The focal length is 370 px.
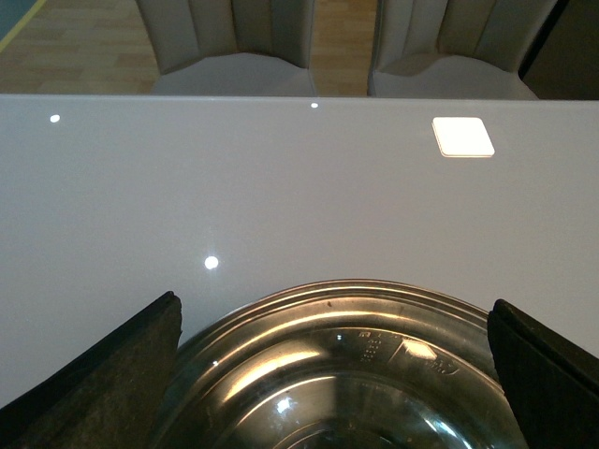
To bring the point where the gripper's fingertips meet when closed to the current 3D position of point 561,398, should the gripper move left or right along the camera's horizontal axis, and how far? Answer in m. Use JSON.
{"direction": "right", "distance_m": 0.044}

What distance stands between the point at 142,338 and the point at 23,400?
0.072 ft

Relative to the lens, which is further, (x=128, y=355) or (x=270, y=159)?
(x=270, y=159)

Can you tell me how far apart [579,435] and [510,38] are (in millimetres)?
1265

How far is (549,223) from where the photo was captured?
1.341 feet

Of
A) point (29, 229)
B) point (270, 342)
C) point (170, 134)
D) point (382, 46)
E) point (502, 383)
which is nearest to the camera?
point (502, 383)

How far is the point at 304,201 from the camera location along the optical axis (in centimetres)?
42.4

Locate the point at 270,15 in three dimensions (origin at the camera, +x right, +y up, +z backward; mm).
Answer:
(-79, 610, -1058)

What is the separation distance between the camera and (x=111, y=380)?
69 mm

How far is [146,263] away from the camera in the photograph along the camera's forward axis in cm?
37.7

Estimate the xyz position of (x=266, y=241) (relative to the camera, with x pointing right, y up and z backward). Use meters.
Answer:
(-0.034, -0.013, -0.391)

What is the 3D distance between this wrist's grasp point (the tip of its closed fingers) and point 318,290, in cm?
9.3

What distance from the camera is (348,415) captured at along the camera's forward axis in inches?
9.38

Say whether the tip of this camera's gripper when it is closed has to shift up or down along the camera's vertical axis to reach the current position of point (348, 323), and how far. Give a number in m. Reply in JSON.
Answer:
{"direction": "down", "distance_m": 0.028}

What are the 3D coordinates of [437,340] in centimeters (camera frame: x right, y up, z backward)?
(7.4, -6.0, -19.9)

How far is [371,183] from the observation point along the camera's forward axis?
0.441m

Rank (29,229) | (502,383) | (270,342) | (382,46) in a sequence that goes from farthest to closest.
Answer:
(382,46) > (29,229) > (270,342) > (502,383)

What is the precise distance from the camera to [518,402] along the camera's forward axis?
87 mm

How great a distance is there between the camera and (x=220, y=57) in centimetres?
114.6

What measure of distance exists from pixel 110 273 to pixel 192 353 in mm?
237

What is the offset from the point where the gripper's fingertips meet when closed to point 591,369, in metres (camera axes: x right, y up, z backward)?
(0.048, -0.006, 0.029)

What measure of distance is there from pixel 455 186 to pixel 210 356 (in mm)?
363

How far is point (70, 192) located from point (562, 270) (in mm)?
542

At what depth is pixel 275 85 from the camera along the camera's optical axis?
105.4 centimetres

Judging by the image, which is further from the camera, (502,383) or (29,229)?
(29,229)

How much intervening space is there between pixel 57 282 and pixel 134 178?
0.146 meters
